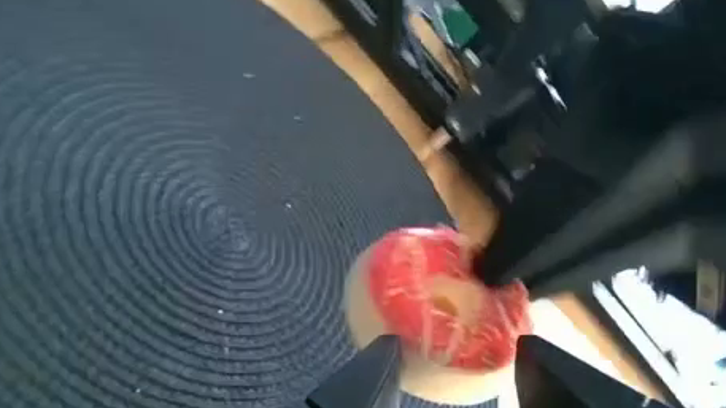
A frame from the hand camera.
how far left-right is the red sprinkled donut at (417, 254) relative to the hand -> Left: 1.1 centimeters
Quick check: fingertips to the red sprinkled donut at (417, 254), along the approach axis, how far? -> 2.5 centimeters
